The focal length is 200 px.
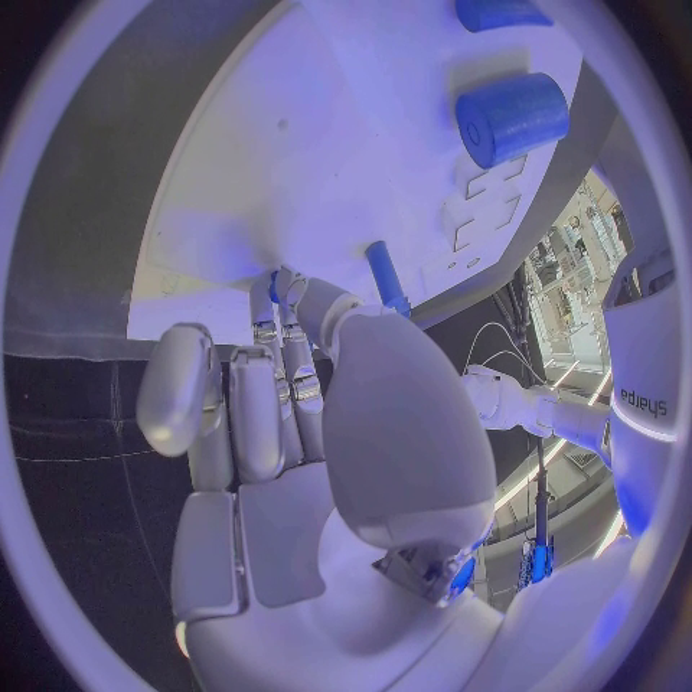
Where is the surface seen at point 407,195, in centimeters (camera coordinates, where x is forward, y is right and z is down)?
(11.5, 4.7, -8.4)

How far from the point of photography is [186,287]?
11.6cm

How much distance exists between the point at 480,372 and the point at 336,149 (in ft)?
1.44

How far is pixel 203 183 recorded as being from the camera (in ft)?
0.22

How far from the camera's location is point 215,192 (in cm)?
7.3

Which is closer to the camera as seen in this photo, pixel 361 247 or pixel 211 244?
pixel 211 244

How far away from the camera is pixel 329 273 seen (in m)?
0.17

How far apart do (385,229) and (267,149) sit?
4.09 inches

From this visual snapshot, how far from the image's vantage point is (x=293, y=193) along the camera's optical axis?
0.09 m

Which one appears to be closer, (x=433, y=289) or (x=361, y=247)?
(x=361, y=247)

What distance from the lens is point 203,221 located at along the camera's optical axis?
3.25 inches

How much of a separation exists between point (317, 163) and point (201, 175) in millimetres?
56

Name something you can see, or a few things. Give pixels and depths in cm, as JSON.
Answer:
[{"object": "blue peg", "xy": [387, 276], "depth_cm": 13.0}, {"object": "board", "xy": [317, 160], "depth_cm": 8.0}]

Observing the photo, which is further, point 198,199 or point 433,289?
point 433,289

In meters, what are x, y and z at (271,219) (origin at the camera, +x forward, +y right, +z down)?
(0.103, -0.040, -0.060)

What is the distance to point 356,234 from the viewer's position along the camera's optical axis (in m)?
0.14

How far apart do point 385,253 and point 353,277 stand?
0.204 feet

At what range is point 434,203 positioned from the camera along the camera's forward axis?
0.421 ft
